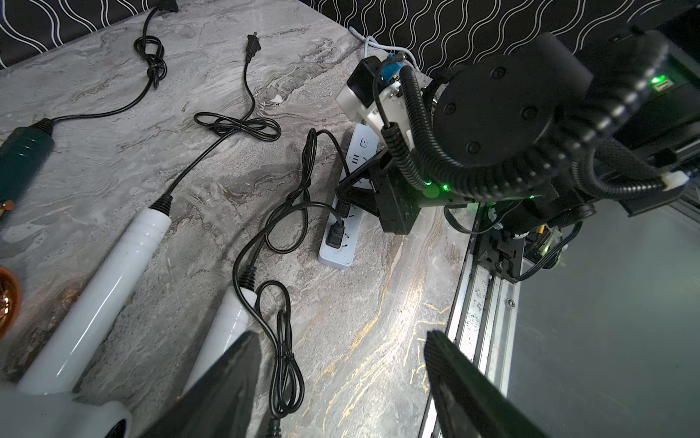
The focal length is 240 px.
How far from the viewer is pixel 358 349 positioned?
0.955 ft

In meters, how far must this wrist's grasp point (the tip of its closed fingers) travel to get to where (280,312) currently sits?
0.201

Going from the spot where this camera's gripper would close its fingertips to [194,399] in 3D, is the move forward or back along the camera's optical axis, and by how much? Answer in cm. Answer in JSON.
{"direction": "back", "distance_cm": 3.2}

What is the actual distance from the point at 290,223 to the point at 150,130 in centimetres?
24.2

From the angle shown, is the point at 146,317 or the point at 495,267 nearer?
the point at 146,317

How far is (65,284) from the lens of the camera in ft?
0.849

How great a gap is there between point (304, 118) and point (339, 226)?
214 mm

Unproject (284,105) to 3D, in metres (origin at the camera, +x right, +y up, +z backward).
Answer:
(-0.106, 0.166, -0.435)

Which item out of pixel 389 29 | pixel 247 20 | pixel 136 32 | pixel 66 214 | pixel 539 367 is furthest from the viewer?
pixel 389 29

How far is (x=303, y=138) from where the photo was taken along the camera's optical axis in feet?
1.351

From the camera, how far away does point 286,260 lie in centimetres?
31.9

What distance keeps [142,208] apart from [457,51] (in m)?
0.650

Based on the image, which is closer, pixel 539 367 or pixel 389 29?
pixel 539 367

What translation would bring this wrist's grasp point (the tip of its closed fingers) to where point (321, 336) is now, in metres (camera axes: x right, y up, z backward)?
(-0.028, -0.093, -0.194)

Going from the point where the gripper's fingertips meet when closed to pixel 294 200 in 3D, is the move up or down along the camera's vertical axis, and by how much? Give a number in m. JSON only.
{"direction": "up", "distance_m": 0.058}

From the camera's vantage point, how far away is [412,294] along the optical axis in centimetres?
33.5

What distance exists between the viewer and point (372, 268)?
339 millimetres

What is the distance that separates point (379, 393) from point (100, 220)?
37.7cm

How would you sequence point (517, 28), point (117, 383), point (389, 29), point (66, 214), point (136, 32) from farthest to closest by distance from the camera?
1. point (389, 29)
2. point (517, 28)
3. point (136, 32)
4. point (66, 214)
5. point (117, 383)

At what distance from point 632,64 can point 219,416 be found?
0.172 meters

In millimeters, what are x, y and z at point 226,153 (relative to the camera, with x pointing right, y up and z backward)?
(-177, 73, -368)

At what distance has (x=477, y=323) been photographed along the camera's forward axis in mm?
334

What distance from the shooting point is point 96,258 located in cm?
27.5

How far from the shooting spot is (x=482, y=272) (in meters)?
0.372

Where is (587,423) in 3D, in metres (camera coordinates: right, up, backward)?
(0.301, -0.253, -0.305)

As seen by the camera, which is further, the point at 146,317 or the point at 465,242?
the point at 465,242

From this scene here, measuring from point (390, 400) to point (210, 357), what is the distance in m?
0.197
